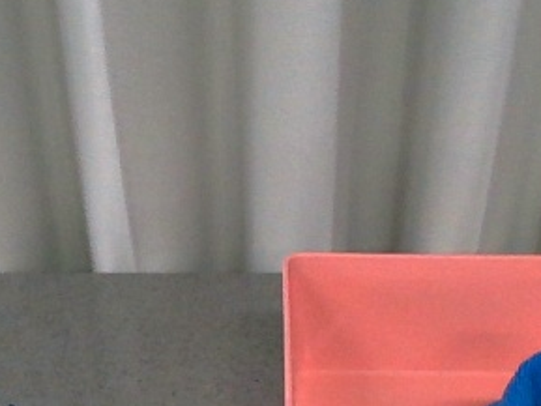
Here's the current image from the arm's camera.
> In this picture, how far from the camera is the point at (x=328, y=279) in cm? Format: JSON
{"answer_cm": 55.6}
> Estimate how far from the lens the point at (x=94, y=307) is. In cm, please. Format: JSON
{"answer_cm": 68.0}
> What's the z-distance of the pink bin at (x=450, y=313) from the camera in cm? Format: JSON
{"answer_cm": 56.3}
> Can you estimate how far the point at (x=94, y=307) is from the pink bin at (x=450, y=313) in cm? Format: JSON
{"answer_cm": 32.1}
